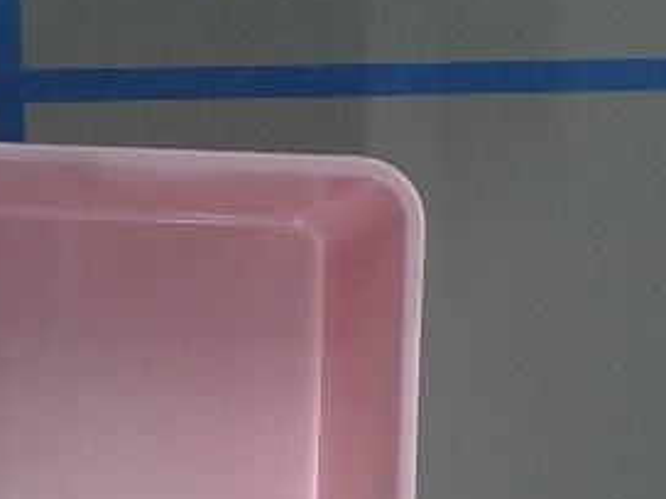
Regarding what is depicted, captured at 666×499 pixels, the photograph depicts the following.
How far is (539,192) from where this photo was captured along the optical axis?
37.1 centimetres

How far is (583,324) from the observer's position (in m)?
0.372

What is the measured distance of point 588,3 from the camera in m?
0.374

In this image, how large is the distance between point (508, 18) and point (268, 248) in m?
0.107

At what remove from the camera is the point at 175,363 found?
0.353 meters

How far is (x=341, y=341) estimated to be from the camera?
0.337 metres

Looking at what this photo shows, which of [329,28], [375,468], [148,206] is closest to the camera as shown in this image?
[375,468]

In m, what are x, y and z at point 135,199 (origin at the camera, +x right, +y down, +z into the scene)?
(-0.057, -0.015, 0.329)

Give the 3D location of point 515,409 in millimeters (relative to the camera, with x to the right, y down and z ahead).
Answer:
(59, 52, 369)

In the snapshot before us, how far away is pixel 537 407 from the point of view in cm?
37.0

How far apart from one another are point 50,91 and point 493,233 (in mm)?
147

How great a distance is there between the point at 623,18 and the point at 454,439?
0.146 metres

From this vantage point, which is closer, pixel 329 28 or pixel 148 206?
pixel 148 206

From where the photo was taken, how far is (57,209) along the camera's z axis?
344mm

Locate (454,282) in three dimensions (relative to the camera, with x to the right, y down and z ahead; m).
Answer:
(0.039, 0.011, 0.367)

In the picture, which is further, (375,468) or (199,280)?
(199,280)

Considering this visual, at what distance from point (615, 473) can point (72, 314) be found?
0.184 meters

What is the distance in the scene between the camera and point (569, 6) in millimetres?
373

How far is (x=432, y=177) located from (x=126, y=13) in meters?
0.109

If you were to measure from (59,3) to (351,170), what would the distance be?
0.143 metres

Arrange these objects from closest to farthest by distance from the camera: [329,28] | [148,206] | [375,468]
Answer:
[375,468], [148,206], [329,28]

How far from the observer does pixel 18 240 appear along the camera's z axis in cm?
34.7

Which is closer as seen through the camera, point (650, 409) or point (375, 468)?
point (375, 468)
